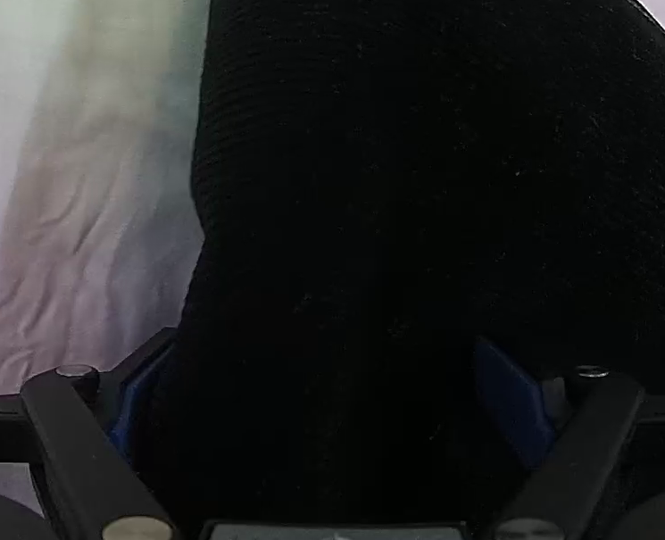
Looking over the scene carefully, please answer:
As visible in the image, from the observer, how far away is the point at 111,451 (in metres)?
0.08

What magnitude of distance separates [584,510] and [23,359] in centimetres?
12.2

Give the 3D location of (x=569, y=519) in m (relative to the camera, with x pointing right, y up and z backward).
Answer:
(0.025, -0.028, -0.065)

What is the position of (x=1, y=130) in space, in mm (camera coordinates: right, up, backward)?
(-80, 31, -142)

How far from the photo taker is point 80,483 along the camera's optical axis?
71mm

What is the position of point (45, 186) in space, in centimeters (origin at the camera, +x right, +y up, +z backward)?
(-6.9, 1.8, -14.7)

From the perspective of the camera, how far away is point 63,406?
8.8 centimetres

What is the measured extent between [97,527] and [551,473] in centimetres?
5.2

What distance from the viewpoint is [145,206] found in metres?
0.16

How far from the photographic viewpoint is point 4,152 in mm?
142

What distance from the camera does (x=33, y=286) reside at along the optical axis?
0.14 m

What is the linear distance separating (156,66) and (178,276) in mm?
57

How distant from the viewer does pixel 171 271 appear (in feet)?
0.54

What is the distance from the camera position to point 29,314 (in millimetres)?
141

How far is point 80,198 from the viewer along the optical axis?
151 mm

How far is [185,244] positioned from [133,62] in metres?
0.05
